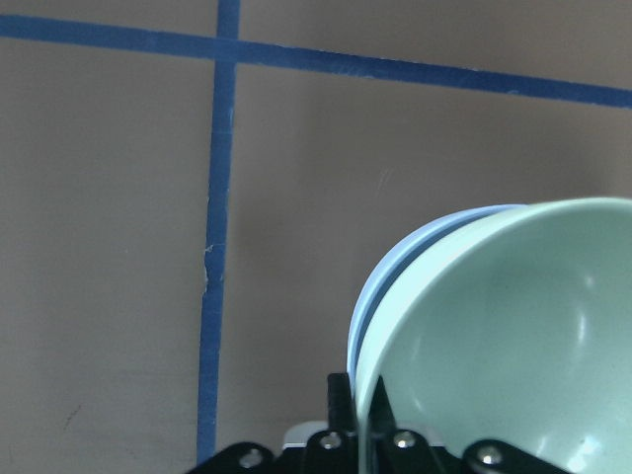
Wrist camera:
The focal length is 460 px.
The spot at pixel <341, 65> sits 22.0 cm from the camera.
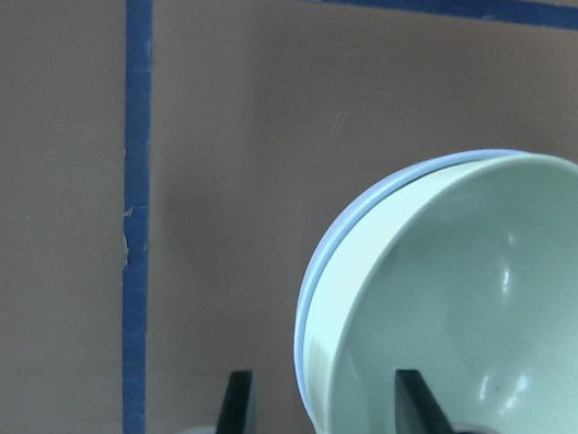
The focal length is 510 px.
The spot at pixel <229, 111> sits 20.8 cm from the camera.
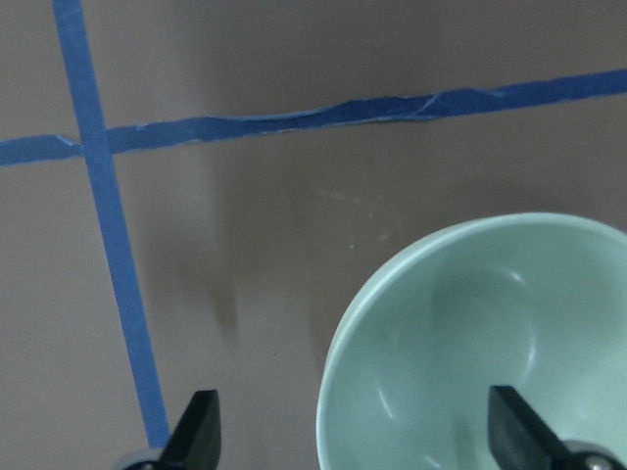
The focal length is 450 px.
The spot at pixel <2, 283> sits 18.0 cm from the camera.
